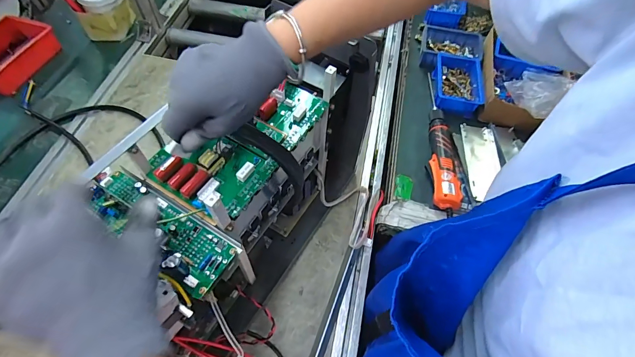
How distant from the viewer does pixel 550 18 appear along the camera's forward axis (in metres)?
0.222

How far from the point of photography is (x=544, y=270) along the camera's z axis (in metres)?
0.193

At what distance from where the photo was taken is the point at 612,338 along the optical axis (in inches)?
5.90

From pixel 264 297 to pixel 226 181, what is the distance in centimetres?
25.9

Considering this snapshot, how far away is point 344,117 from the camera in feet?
1.871

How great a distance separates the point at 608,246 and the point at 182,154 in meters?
0.343

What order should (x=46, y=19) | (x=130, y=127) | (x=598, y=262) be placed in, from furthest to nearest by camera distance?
1. (x=46, y=19)
2. (x=130, y=127)
3. (x=598, y=262)

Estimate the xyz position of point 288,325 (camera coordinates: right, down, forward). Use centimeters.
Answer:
(-4.6, 23.6, 53.9)

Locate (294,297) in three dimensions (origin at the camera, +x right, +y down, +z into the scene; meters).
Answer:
(-0.039, 0.201, 0.564)

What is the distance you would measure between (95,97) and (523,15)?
85.6 cm

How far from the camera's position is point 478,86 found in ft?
2.578

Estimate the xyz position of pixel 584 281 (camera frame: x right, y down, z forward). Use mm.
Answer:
(133, 51, 167)

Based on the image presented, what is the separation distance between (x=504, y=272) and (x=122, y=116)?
0.792 m

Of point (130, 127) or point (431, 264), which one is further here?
point (130, 127)

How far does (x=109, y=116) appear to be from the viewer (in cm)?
74.8

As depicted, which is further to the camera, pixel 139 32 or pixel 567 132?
pixel 139 32

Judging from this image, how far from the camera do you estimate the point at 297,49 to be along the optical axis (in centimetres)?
29.6

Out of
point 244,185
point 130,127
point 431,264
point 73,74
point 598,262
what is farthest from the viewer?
point 73,74

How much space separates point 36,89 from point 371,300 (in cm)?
87.9

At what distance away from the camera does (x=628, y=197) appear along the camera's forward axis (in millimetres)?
165

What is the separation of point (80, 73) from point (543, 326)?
1.011m

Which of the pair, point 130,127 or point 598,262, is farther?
point 130,127

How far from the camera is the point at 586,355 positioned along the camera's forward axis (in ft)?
0.514
